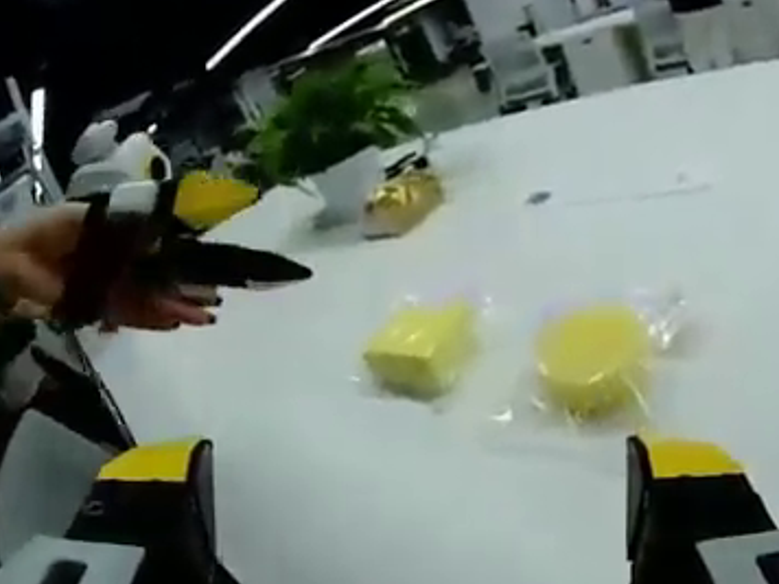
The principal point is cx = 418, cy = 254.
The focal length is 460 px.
Assuming the axes x right, y up, z forward, what is the location of the green plant in centimetres relative to the camera? Answer: [-14.9, 26.9, 89.0]
